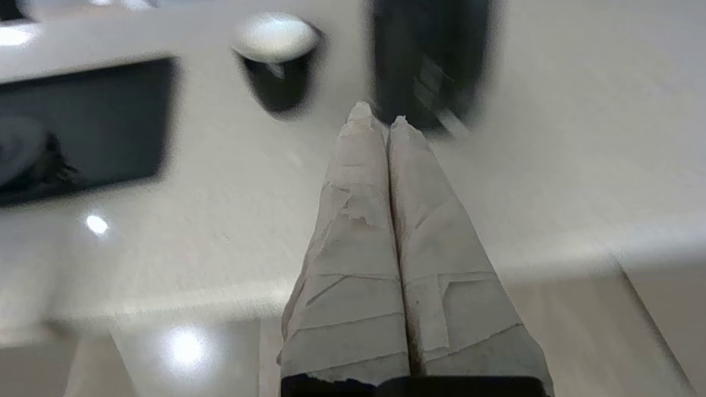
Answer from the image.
**Question:** Is the kettle at pixel (431, 10) set back farther from the camera than the point at (441, 116)?
**Answer:** nope

**Question:** How far is the point at (599, 183) from me, looking through this camera?
**Answer:** 50.7 centimeters

**Question:** What's the range from the camera to the point at (515, 256)?
**Answer:** 46.1 centimeters

**Question:** Does the point at (121, 280) fall at a range of less than 20 centimeters from the camera?
**Answer:** nope

**Question:** If I'm looking through this camera, how far away is the point at (515, 60)?
**Answer:** 65.0 centimeters

**Question:** What's the camera depth reading for the point at (14, 51)?
**Answer:** 76.7 centimeters

**Question:** please estimate depth for the point at (206, 42)
**Answer:** 73.6 centimeters

